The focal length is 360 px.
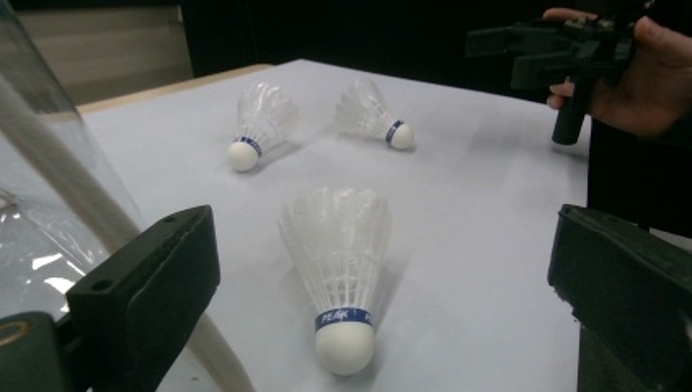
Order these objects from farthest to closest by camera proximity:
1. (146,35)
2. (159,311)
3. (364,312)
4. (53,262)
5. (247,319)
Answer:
(146,35) → (53,262) → (247,319) → (364,312) → (159,311)

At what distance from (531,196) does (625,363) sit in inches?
9.97

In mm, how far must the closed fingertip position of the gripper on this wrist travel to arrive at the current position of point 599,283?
60

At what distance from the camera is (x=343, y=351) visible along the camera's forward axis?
14.6 centimetres

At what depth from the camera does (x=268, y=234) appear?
24.0cm

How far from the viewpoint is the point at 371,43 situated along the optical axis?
892 millimetres

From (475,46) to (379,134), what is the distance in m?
0.128

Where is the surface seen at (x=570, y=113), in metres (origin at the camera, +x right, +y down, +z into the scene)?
(0.220, -0.081, 0.346)

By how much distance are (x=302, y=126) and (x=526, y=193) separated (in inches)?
9.35

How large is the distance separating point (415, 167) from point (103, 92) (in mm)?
1360

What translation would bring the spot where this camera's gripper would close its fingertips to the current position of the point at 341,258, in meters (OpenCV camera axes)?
(-0.012, 0.022, 0.055)

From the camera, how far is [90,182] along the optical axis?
7.3cm

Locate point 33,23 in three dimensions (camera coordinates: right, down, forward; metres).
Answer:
(-0.941, -0.519, 1.060)

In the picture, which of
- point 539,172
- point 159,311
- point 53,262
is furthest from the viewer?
point 539,172

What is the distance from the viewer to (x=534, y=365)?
0.169 m

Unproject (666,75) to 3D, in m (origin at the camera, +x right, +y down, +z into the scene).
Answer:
(0.264, -0.099, 0.291)

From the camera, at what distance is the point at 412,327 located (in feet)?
0.602

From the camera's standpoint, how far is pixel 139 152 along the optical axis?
0.325m

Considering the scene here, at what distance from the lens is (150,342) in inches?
2.49

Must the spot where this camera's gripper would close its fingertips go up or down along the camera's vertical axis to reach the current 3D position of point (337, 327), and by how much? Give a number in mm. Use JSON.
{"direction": "down", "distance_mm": 48}

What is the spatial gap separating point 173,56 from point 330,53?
79.1cm

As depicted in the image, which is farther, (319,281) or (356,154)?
(356,154)

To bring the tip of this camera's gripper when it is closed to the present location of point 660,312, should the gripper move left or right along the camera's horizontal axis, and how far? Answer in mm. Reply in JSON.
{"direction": "right", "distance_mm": 46}

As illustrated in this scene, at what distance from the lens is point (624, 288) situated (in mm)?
69

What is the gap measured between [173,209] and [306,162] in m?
0.121

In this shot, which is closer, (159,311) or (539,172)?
(159,311)

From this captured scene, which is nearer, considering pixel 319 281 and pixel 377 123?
pixel 319 281
